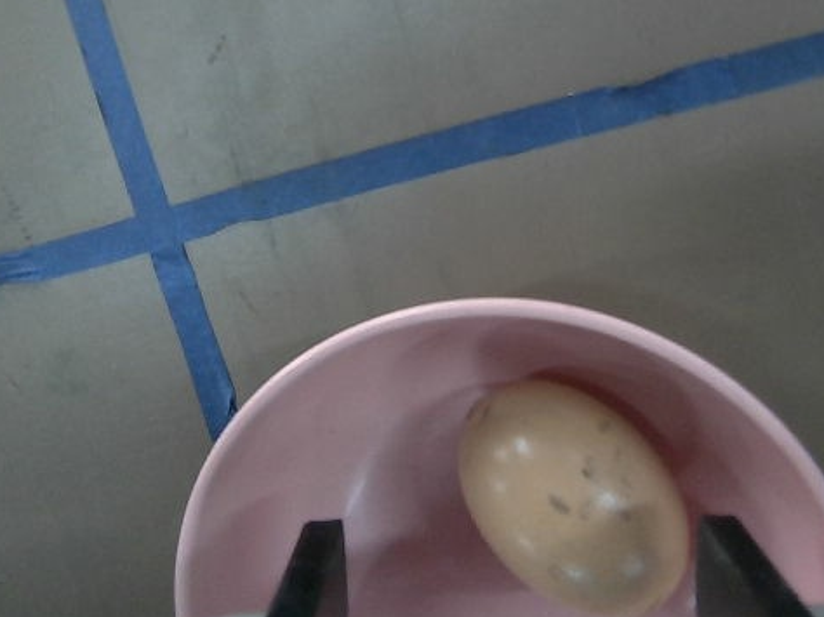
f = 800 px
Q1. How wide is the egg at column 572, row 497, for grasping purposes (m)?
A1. around 0.041 meters

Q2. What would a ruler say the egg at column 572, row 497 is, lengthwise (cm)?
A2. around 5.8 centimeters

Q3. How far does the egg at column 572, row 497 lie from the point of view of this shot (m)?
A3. around 0.169 meters

